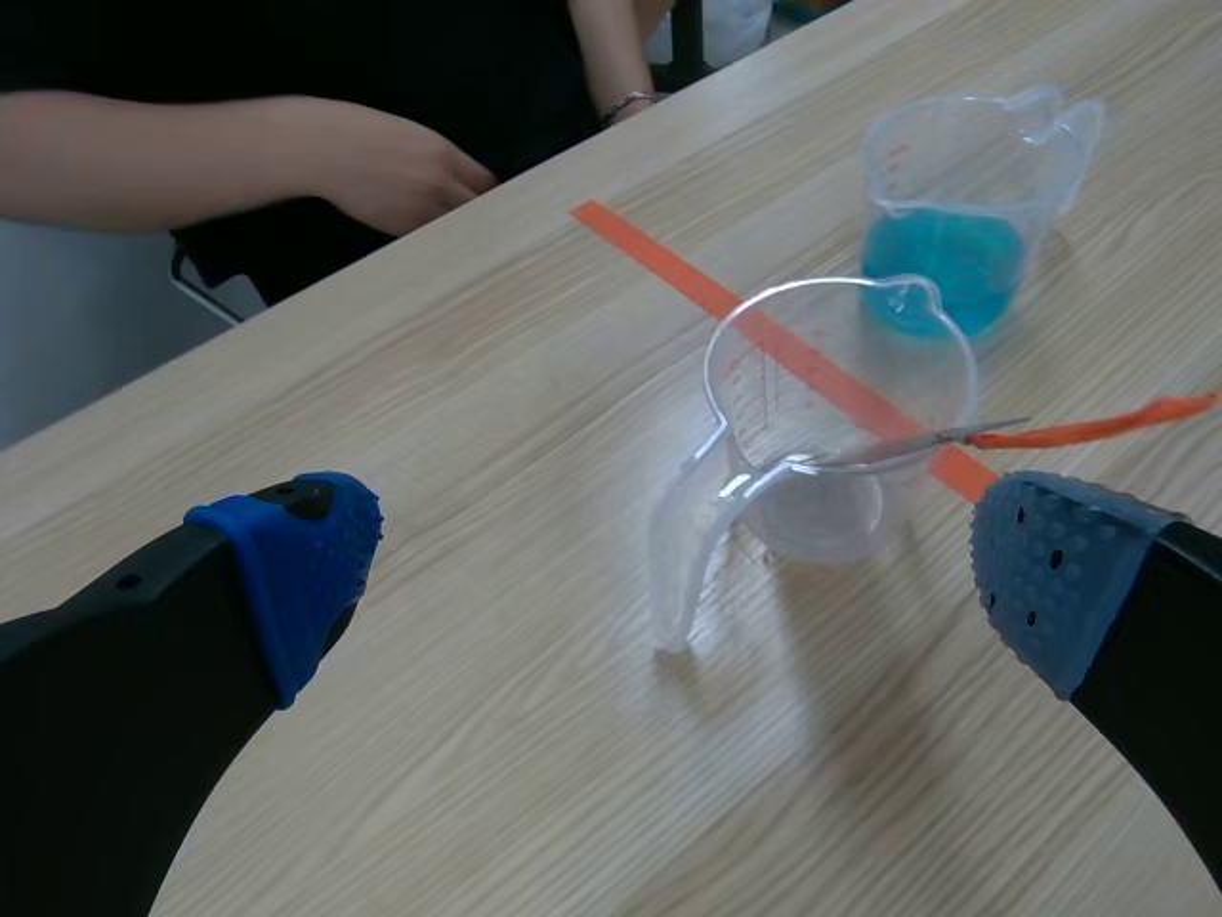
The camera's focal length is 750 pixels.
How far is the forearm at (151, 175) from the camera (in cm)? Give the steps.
Real size ≈ 8.1 cm
Edges: (149, 230), (154, 106)
Apparent size = √((154 - 149)² + (230 - 106)²) = 124 px
Depth = focal length · real size / apparent size = 750 · 8.1 / 124 = 49.0 cm
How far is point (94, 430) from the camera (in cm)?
42.0
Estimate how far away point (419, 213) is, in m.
0.536
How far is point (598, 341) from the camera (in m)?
0.412
